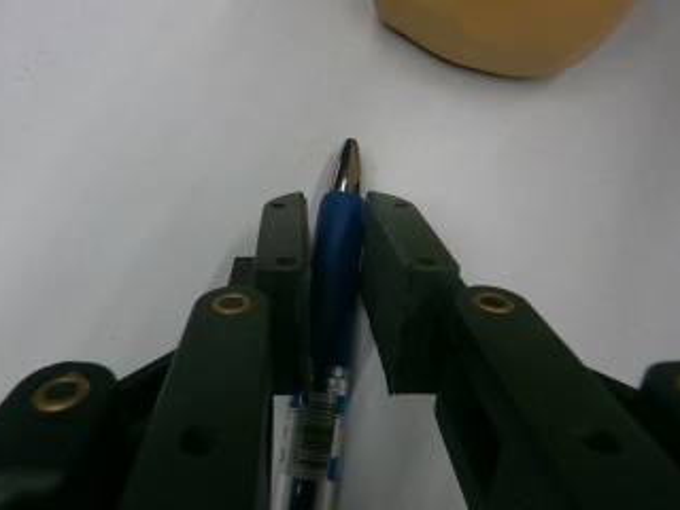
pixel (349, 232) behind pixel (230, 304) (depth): 29 mm
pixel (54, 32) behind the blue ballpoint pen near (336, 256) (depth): 34 mm
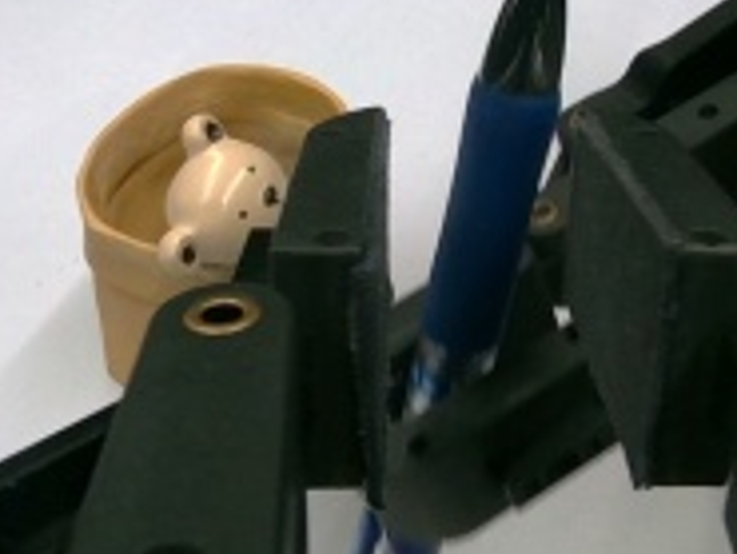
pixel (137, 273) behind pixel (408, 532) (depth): 85 mm
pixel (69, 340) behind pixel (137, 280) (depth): 73 mm
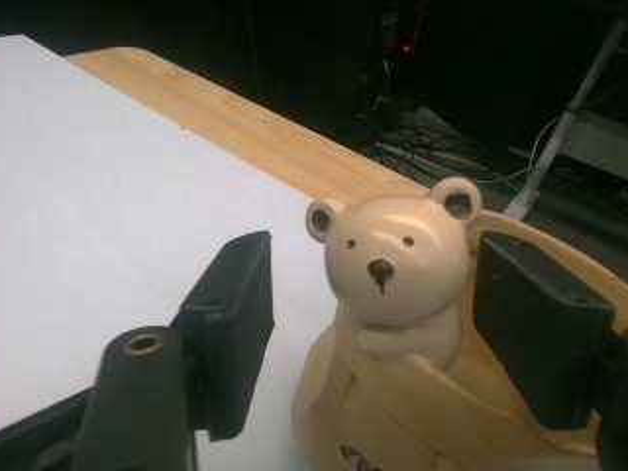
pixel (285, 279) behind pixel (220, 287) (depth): 127 mm
